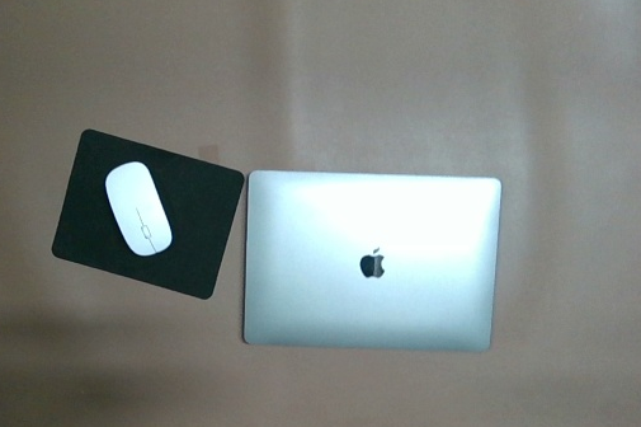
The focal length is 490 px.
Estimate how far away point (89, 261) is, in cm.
60.9
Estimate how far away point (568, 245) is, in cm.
59.4
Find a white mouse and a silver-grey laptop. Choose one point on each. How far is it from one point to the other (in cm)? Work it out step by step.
White mouse: at (132, 193), depth ≈ 58.2 cm
Silver-grey laptop: at (375, 261), depth ≈ 59.5 cm
Difference in the image plane ≈ 30.1 cm
Depth difference = 59.5 - 58.2 = 1.3 cm
Total distance = sqrt(difference in the image plane^2 + depth difference^2) = sqrt(30.1^2 + 1.3^2) = 30.1 cm
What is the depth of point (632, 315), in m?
0.60
